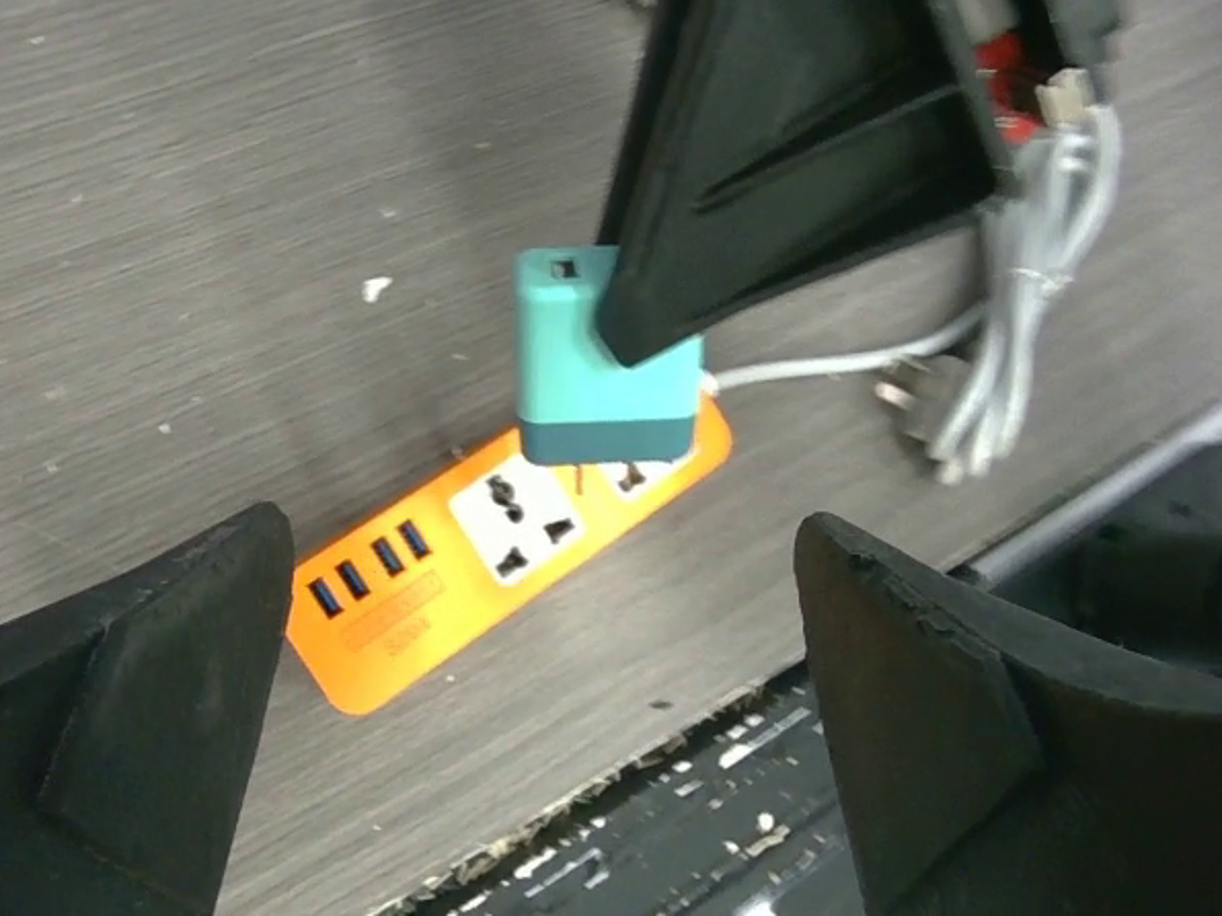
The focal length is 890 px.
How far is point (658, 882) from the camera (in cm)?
31.8
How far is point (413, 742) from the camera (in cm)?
29.7
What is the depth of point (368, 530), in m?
0.27
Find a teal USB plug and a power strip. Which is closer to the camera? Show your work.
Teal USB plug: pixel (608, 413), depth ≈ 19.7 cm
Power strip: pixel (463, 551), depth ≈ 27.8 cm
Depths: 19.7 < 27.8
Closer to the camera: teal USB plug
